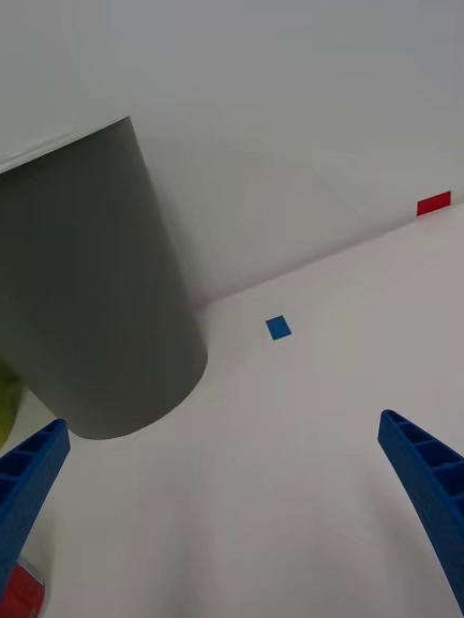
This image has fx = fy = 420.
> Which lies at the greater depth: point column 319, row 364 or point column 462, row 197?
point column 462, row 197
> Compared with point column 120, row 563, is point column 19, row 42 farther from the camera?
Yes.
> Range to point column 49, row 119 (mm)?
378
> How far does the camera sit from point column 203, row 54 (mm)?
380
